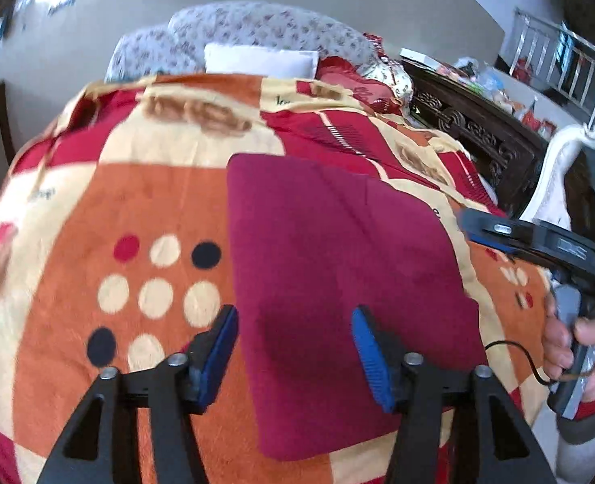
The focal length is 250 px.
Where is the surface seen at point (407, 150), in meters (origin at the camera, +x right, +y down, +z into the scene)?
(0.259, -0.216, 0.518)

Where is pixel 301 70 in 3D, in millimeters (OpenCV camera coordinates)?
(14, -602, 726)

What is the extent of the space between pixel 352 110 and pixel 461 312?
51.6cm

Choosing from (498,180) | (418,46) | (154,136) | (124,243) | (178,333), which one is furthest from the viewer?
(418,46)

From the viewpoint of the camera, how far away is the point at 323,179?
0.730ft

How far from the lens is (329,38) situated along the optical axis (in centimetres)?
75.3

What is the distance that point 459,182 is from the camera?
56.3 centimetres

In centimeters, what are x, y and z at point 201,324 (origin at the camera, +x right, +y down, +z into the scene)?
(-7.5, 6.4, 17.7)

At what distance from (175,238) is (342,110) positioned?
46.0cm

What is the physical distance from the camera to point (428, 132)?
71.5 cm

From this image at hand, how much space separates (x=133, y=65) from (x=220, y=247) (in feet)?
2.897

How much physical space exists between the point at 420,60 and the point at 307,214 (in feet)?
4.825

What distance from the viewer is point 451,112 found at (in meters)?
0.955

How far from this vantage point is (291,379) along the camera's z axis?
0.123 meters

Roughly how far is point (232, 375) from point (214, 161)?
9.22 inches

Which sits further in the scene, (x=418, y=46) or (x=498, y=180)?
(x=418, y=46)

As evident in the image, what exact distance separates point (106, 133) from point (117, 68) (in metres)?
0.673

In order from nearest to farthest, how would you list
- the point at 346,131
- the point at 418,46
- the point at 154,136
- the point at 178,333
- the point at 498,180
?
1. the point at 178,333
2. the point at 154,136
3. the point at 346,131
4. the point at 498,180
5. the point at 418,46

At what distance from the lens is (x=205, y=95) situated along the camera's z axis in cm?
38.7

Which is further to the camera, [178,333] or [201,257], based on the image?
[201,257]

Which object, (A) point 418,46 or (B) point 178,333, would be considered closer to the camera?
(B) point 178,333

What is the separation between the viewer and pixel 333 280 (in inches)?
6.26

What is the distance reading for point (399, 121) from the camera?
0.808 m
